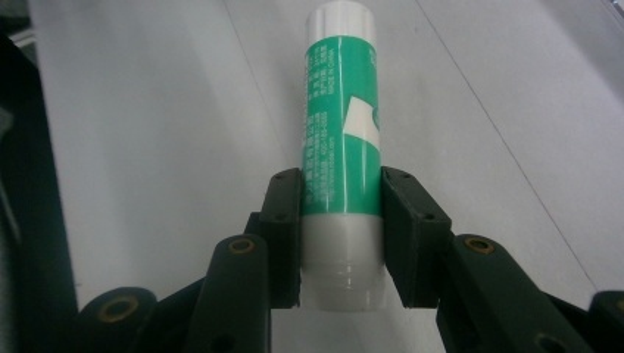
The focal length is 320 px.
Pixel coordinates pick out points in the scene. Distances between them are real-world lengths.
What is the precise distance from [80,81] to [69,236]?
8.0 centimetres

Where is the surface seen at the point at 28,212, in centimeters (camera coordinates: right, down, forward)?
(-13.2, 1.6, 14.8)

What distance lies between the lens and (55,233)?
0.475 ft

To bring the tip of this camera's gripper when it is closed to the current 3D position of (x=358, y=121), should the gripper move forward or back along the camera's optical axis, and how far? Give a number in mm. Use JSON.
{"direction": "back", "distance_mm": 31}

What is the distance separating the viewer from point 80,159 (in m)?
0.153

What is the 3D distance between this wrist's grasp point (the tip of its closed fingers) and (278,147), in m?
0.048

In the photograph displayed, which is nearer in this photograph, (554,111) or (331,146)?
(331,146)

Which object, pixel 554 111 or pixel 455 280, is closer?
pixel 455 280

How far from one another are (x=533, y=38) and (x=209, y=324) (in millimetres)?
180

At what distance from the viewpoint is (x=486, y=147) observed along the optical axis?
139 mm

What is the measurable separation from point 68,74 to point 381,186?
0.176 meters

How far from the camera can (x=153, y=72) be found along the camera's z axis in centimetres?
16.2

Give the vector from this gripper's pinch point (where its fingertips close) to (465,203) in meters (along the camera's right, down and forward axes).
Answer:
(0.056, 0.003, 0.021)

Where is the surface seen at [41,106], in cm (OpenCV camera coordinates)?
(-13.8, -3.6, 16.2)

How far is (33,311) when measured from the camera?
137mm

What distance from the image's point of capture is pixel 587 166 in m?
0.133

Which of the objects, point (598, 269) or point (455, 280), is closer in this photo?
point (455, 280)

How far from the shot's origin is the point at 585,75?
14.2 cm

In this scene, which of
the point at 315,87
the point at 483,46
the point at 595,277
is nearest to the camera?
the point at 315,87

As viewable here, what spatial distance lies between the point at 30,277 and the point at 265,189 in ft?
0.365

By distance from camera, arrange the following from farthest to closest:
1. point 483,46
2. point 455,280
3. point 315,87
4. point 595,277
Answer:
1. point 483,46
2. point 595,277
3. point 315,87
4. point 455,280

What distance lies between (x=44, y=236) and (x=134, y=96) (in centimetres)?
7.7

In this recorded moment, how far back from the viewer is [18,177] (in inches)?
6.03

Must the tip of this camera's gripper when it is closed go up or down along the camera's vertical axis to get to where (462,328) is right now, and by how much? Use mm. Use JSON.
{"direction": "down", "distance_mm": 21}

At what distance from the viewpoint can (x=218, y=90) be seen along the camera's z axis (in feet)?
0.516

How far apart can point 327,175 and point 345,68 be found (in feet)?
0.097

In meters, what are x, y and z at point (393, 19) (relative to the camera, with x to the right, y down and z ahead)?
(0.042, -0.079, 0.159)
